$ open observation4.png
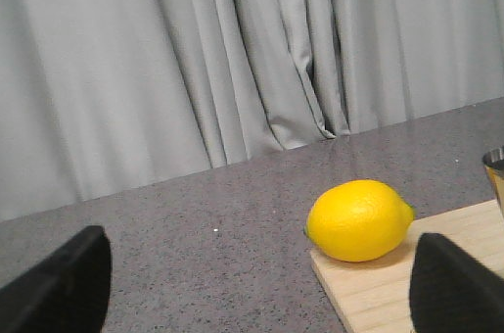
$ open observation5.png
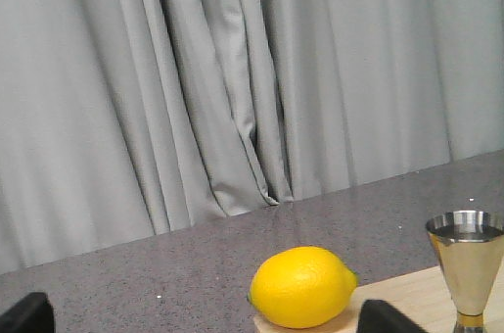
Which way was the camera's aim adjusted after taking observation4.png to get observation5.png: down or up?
up
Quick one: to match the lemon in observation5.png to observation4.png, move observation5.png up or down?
up
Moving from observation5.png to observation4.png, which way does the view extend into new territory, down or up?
down
